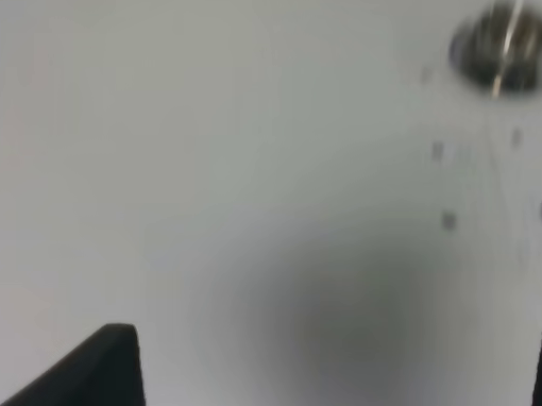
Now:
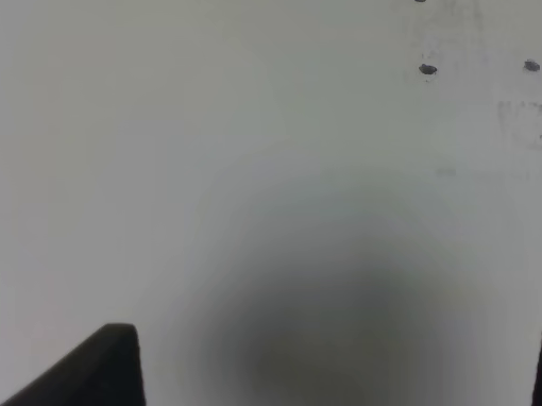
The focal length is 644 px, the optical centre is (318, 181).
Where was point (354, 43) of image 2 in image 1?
[380, 200]
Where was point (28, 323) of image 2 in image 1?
out of view
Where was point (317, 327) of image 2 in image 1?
out of view
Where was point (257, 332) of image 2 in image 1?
out of view
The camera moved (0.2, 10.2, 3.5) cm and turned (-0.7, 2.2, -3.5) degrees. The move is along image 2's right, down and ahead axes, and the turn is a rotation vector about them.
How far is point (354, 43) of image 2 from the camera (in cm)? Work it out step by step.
Same point in image 1: (380, 200)
Lens distortion: small
With the camera's turn undone = (380, 200) rotated by (0.7, -2.2, 3.5) degrees = (354, 195)
Disparity in y = 195 - 43 = 152 px
Pixels from centre = 195 - 181 = 14 px
Depth = (focal length * move down - pixels from centre * move ahead) / disparity = (644 * 10.2 - 14 * 3.5) / 152 = (6568.8 - 49) / 152 = 6519.8 / 152 = 42.9 cm
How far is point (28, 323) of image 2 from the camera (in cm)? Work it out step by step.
Same point in image 1: out of view, so can't triangulate
Depth by eye ≈ 32.2 cm
